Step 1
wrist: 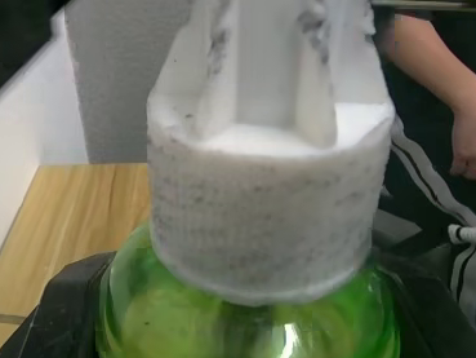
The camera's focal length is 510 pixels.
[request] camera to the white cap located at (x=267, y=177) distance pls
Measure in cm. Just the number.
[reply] 5.1
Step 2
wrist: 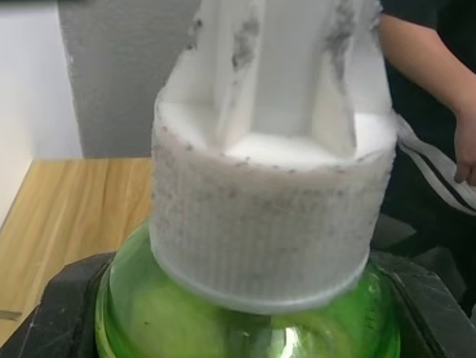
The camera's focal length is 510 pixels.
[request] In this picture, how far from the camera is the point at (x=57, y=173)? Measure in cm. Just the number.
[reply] 52.4
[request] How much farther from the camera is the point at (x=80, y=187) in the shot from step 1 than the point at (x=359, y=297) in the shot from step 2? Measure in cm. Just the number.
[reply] 44.7
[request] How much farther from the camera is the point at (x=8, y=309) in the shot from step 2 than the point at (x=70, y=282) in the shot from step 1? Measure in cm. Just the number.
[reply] 29.6
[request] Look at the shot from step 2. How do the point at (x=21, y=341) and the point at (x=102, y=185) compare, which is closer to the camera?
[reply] point at (x=21, y=341)
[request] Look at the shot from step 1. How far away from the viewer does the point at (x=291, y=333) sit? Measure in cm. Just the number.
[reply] 5.7
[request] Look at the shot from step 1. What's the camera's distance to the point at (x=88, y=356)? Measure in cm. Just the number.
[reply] 6.0
